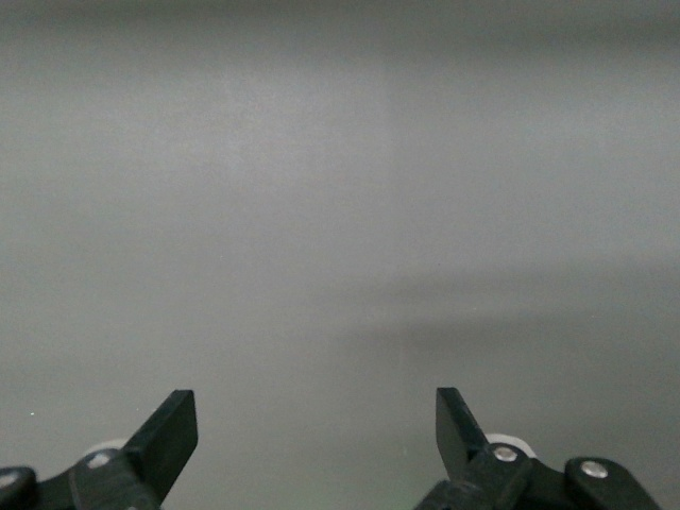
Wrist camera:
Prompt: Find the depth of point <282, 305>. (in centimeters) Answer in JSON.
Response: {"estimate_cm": 59.0}

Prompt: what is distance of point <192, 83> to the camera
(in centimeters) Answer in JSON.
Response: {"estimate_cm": 54.1}

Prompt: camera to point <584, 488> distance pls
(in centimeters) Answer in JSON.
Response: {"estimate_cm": 9.1}

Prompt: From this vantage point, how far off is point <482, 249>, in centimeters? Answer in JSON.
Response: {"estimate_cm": 57.5}

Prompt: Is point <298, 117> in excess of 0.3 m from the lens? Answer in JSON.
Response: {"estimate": true}

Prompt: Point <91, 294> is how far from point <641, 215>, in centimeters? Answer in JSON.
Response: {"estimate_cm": 78.5}

